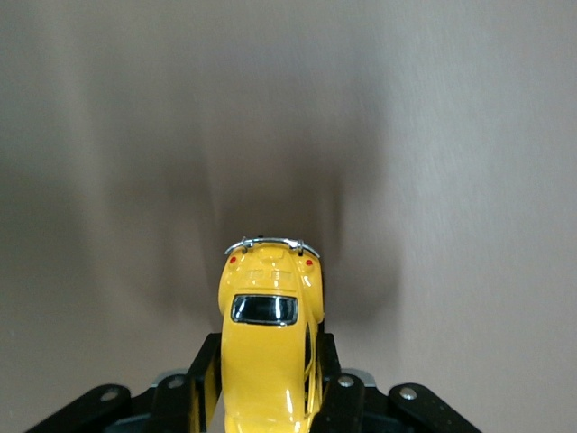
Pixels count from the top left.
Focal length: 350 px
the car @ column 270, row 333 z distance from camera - 13.3 cm
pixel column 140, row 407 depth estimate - 11.1 cm
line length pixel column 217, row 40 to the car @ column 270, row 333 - 12.0 cm
